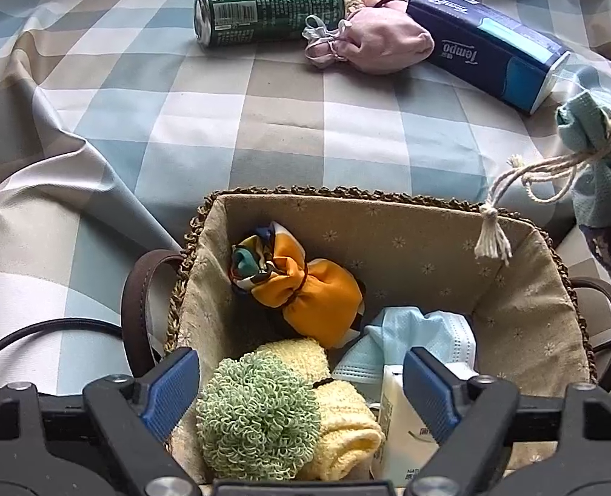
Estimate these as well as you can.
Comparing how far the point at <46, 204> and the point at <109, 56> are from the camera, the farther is the point at <109, 56>.
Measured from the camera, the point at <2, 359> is 17.5 centimeters away.
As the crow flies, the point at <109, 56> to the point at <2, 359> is 31.2 centimeters.
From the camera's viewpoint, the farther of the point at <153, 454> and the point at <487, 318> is the point at <487, 318>.
